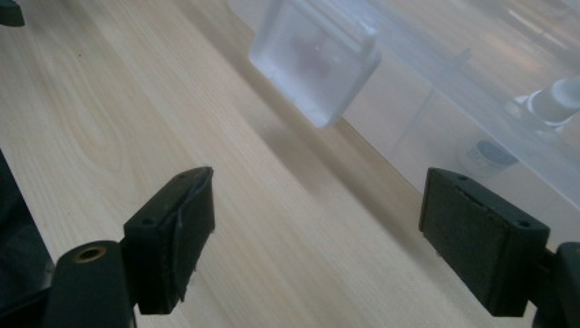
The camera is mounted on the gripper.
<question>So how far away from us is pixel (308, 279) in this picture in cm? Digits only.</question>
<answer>18.2</answer>
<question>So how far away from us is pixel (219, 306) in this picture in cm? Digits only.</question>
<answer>17.9</answer>
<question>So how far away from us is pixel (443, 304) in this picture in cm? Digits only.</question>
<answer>17.4</answer>
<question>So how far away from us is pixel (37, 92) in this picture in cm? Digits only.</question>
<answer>23.9</answer>
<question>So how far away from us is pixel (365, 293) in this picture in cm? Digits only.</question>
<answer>17.8</answer>
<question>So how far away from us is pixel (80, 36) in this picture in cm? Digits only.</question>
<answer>25.8</answer>
